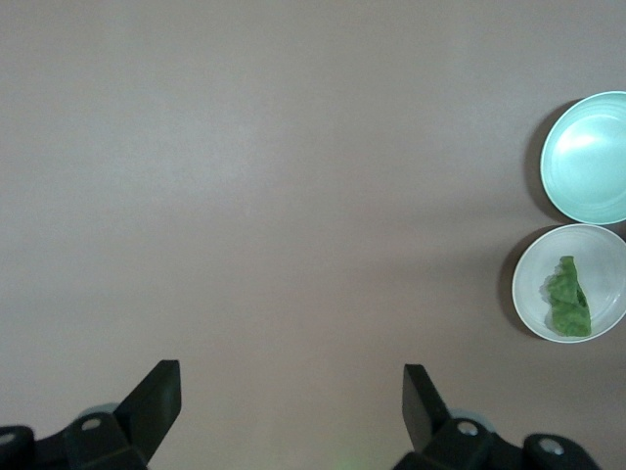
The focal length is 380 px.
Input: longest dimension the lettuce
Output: 12.3 cm.
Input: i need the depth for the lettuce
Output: 60.0 cm.
